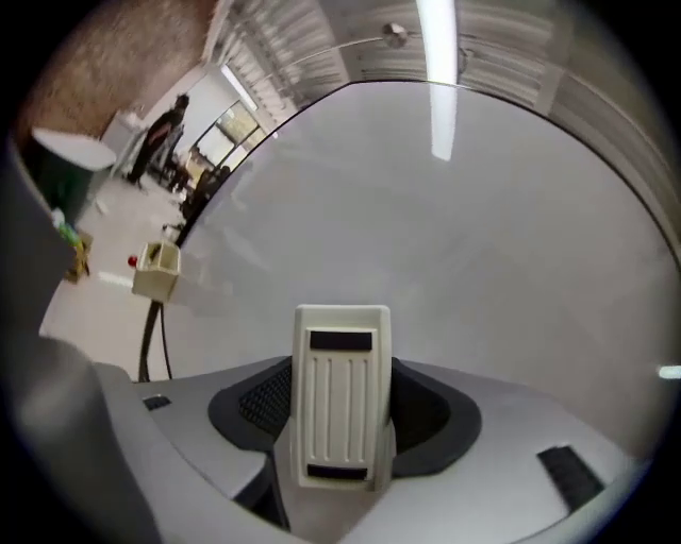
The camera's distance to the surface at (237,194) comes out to 26.3cm.
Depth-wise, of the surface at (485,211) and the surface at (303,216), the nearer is the surface at (485,211).
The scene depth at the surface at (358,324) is 8.3cm.
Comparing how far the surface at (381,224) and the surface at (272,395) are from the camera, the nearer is the surface at (272,395).
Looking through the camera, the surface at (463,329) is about 8.4cm away.
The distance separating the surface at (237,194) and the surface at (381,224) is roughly 29.3cm.
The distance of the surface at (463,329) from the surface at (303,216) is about 17.3cm.
